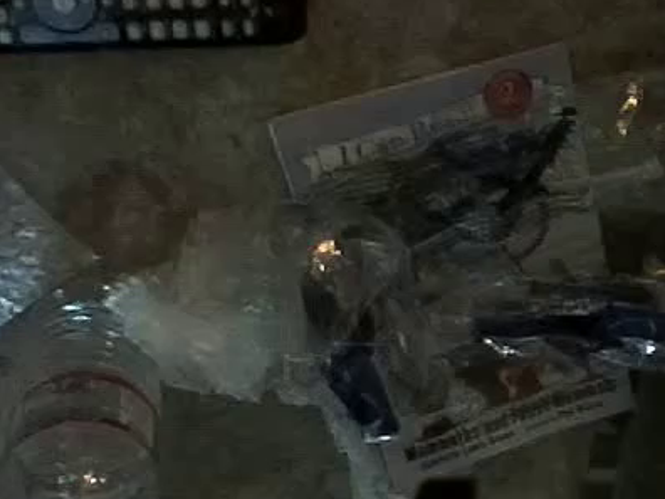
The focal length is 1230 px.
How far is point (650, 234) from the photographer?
0.669 metres

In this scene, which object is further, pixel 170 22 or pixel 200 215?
pixel 200 215

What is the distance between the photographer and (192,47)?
593 mm

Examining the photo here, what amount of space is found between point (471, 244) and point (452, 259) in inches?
0.49

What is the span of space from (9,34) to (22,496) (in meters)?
0.200

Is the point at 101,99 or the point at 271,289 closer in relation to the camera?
the point at 271,289

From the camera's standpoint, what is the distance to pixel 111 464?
547mm

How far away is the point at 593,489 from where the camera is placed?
2.513 ft

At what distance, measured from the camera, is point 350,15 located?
61.7cm

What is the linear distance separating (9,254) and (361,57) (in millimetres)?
199

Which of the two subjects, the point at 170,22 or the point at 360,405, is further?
the point at 360,405

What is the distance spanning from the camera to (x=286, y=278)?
0.575 metres

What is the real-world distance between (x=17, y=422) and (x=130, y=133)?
0.155m

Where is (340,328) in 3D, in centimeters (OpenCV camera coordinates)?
(0.4, 3.7, 58.9)

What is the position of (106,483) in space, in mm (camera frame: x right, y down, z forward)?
(-93, 99, 544)

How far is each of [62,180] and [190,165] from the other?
0.060 metres

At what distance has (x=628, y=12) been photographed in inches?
24.57

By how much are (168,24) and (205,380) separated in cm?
17.0

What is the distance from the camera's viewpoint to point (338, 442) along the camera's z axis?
2.310ft

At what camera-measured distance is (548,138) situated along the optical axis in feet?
2.101

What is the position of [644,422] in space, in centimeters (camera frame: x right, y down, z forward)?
(18.2, 10.2, 70.5)
